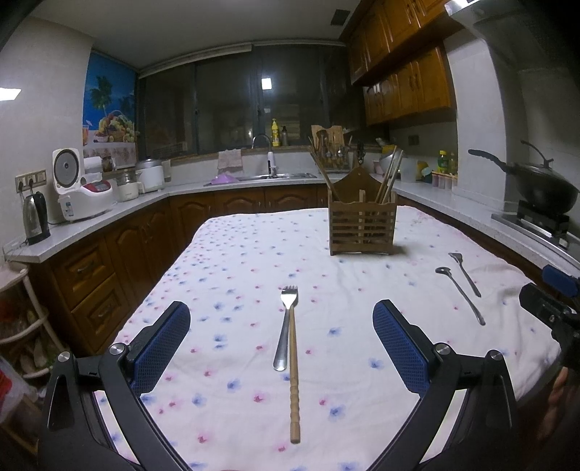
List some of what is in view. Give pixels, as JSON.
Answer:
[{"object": "dark window", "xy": [226, 105]}]

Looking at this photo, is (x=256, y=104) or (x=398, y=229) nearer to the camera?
(x=398, y=229)

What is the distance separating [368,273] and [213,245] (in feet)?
1.239

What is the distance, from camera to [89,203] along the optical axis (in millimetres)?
818

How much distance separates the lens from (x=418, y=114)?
3.516 ft

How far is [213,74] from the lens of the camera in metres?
1.780

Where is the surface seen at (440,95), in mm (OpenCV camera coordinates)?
(843, -744, 757)

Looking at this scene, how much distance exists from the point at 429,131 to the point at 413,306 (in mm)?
1645

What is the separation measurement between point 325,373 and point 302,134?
2.104 meters

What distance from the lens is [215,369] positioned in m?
0.211

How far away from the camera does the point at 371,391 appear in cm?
17.0

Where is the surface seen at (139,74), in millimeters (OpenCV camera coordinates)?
(-1582, -1859, 1638)

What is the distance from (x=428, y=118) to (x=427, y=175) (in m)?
0.403

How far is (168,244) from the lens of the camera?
147.1 cm

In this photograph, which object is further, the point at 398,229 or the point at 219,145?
the point at 219,145

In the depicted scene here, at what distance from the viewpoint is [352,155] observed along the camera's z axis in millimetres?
1787

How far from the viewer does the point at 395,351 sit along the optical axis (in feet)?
0.260

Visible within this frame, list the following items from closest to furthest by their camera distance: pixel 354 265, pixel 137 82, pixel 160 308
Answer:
pixel 160 308 < pixel 354 265 < pixel 137 82
